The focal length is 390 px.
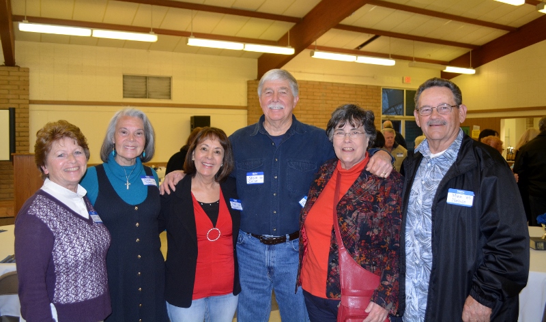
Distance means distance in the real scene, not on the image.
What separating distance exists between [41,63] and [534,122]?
1537cm

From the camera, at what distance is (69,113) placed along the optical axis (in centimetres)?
1022

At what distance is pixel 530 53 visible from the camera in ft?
39.0

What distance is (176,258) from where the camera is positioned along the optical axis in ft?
7.57

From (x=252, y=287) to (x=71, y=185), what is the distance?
50.0 inches

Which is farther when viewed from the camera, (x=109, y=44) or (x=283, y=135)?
(x=109, y=44)

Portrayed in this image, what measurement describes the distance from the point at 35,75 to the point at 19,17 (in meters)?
1.75

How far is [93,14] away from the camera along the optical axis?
8.70 meters

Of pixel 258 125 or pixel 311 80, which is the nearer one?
pixel 258 125

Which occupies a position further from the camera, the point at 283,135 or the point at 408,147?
the point at 408,147

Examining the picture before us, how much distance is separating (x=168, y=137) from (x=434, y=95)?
9912mm

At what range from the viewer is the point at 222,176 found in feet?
8.33

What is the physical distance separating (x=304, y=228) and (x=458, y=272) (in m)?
0.83

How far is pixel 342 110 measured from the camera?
2230 millimetres

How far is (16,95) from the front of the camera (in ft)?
31.6

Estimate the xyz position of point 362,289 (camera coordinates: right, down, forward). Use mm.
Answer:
(462, 662, 1983)

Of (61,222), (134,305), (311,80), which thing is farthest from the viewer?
(311,80)

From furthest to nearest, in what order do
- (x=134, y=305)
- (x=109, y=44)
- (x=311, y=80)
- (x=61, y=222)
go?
(x=311, y=80) > (x=109, y=44) > (x=134, y=305) > (x=61, y=222)

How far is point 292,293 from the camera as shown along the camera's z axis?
8.16 ft

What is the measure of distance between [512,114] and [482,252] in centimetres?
1258

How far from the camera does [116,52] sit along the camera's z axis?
34.9 ft

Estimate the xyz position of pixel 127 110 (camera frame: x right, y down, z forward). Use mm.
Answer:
(-929, -321, 2471)

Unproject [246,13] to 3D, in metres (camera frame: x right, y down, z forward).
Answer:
(-0.63, -3.50, 9.17)
